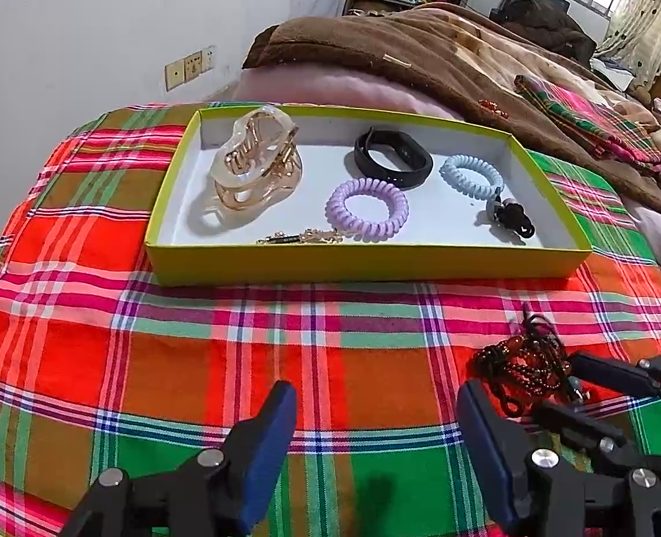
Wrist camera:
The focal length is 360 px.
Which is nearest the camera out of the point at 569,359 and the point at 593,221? It's the point at 569,359.
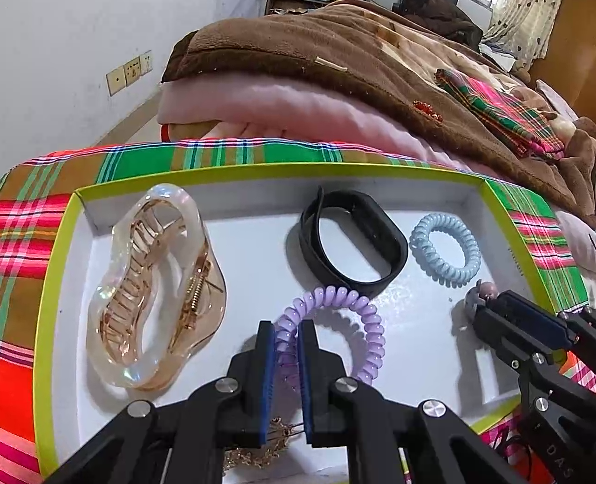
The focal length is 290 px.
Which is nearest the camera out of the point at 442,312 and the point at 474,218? It's the point at 442,312.
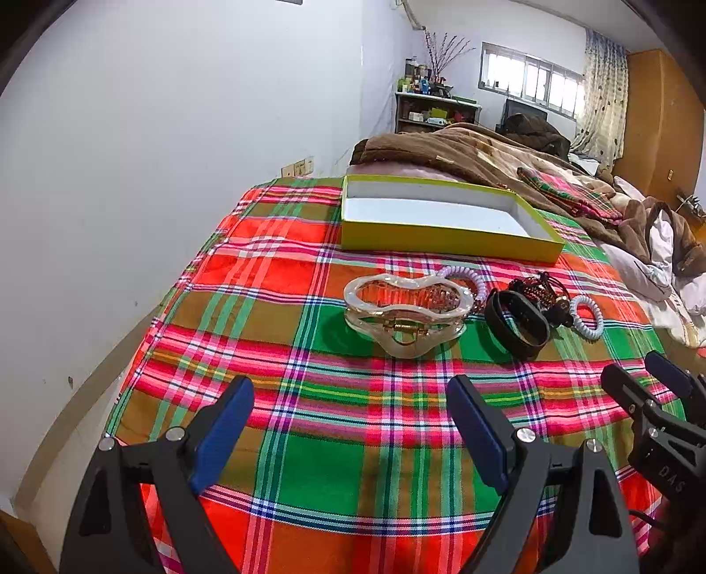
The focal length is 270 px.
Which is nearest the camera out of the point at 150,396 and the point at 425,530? It's the point at 425,530.
